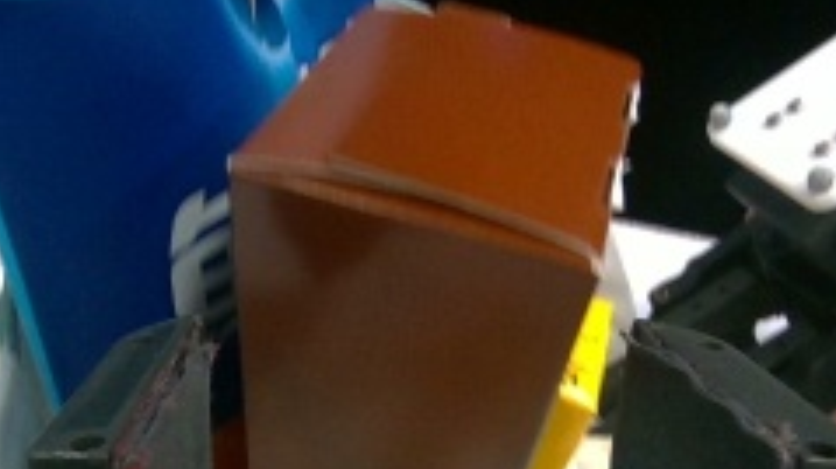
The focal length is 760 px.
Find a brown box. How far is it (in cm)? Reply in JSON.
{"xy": [424, 169], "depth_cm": 10.0}
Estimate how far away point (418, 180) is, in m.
0.10
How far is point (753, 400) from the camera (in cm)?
8.0
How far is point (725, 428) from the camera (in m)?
0.08
